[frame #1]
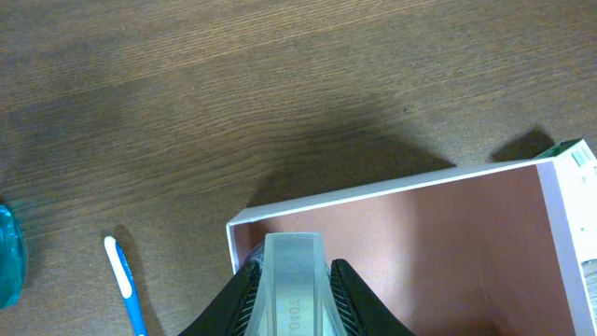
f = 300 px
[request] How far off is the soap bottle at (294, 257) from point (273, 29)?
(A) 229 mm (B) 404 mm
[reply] (A) 229 mm
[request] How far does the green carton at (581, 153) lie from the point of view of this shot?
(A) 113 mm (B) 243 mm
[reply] (B) 243 mm
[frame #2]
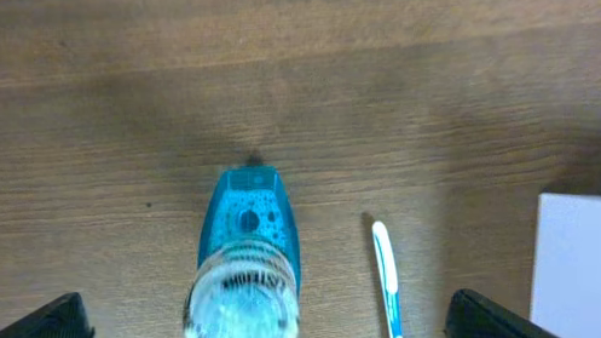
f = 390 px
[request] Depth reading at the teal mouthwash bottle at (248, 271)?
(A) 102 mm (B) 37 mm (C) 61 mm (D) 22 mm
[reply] (A) 102 mm
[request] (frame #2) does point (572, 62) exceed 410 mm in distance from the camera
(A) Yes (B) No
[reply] (B) No
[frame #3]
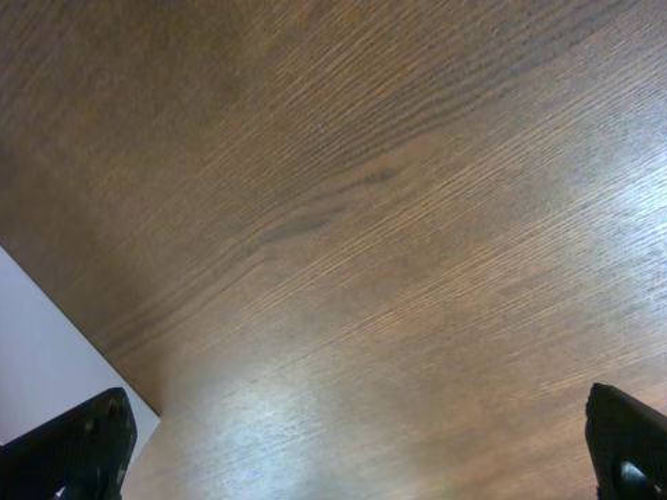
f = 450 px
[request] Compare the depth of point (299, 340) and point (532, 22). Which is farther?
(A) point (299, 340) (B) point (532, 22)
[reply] (A) point (299, 340)
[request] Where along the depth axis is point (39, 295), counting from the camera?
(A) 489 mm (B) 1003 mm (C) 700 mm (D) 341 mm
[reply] (D) 341 mm
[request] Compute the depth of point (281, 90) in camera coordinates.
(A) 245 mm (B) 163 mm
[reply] (A) 245 mm
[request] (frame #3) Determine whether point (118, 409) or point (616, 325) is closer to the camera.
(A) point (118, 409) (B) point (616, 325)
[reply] (A) point (118, 409)
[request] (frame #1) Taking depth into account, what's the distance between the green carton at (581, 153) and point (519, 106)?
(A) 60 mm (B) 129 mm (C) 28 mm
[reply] (A) 60 mm
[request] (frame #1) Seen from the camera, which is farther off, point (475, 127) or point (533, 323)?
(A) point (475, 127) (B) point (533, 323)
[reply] (A) point (475, 127)
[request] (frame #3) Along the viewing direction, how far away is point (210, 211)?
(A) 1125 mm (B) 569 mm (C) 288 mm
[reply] (C) 288 mm
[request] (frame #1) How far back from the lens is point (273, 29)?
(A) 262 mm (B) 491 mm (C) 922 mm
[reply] (A) 262 mm
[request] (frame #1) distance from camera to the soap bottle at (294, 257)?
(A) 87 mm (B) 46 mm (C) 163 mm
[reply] (A) 87 mm
